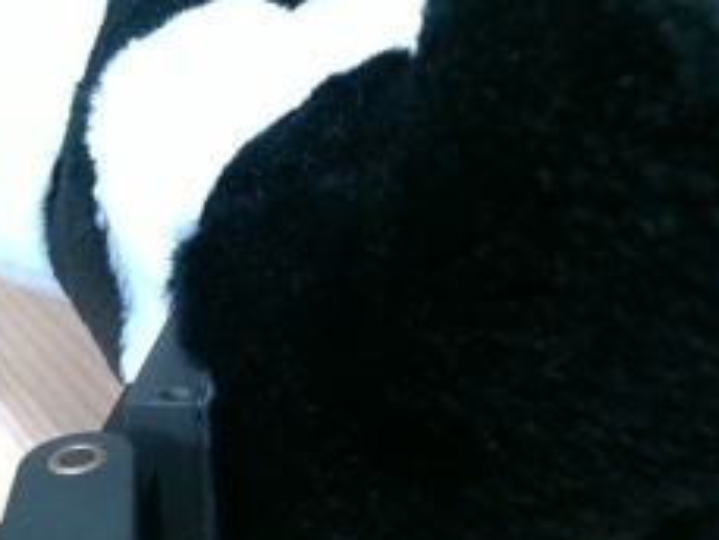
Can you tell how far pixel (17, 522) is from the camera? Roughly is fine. 6 cm.
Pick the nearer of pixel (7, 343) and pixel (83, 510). Pixel (83, 510).
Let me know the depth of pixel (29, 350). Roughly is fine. 24 cm.
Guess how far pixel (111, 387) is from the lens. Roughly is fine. 23 cm.
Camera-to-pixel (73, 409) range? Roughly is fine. 22 cm.
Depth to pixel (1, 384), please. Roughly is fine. 23 cm.
